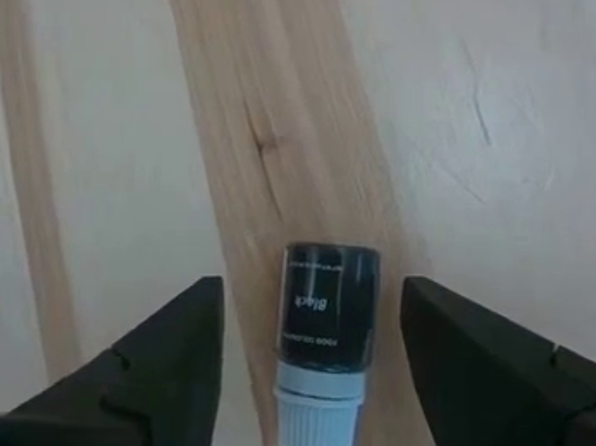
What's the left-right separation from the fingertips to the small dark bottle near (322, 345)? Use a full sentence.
The horizontal offset in the image from the tool tip to the small dark bottle near (322, 345) is 0.1 centimeters right.
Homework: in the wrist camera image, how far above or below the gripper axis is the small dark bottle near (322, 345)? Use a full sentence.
Viewed through the wrist-mounted camera, the small dark bottle near (322, 345) is displaced vertically from the gripper's boresight by 0.6 centimeters down.
